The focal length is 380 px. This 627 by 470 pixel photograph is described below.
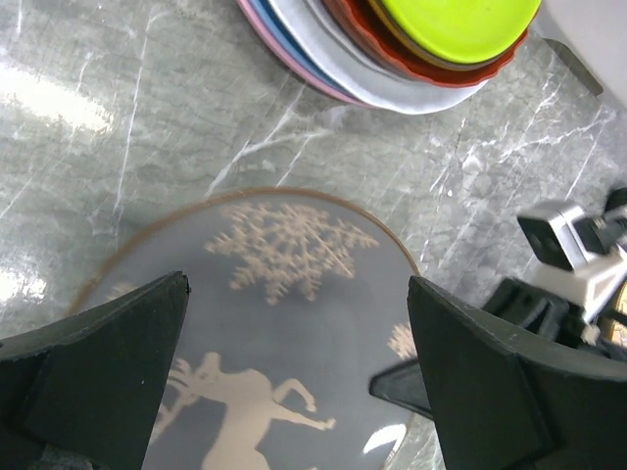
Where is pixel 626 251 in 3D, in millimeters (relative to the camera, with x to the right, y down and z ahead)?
(187, 8, 225)

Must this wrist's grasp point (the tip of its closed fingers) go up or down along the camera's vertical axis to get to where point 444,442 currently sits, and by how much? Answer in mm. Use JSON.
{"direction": "down", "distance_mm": 40}

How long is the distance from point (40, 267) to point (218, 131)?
0.348 feet

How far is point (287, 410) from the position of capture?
22.3 cm

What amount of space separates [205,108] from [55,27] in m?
0.069

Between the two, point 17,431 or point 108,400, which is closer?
point 17,431

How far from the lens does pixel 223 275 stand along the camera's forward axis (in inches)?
7.53

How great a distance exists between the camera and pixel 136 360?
0.352ft

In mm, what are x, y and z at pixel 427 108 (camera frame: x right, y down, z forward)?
(64, -72, 213)

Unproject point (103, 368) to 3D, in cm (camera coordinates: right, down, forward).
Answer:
(-5.0, 3.1, 9.0)

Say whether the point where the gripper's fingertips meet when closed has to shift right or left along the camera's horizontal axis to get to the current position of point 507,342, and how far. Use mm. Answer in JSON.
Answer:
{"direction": "right", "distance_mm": 49}

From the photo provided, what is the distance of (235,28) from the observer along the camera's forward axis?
7.90 inches

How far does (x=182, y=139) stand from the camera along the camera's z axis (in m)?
0.195

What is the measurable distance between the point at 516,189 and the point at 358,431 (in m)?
0.255

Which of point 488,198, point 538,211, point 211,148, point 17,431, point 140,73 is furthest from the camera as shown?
point 488,198

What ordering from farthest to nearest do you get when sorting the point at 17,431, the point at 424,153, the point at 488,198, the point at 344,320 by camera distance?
the point at 488,198 > the point at 424,153 > the point at 344,320 > the point at 17,431

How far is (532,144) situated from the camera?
354 millimetres

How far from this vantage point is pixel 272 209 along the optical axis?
0.195m

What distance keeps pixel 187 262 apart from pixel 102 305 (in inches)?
2.95

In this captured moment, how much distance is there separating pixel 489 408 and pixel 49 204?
18.6cm

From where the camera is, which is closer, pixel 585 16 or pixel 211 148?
pixel 211 148

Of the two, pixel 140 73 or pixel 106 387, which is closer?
pixel 106 387

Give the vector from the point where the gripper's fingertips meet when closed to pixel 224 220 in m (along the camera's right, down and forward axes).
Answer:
(-0.036, -0.026, 0.035)

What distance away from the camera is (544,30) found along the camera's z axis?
12.89 inches

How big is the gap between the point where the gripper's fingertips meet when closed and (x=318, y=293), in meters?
0.070

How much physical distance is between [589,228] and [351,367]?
16.6 centimetres

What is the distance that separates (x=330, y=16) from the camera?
0.161m
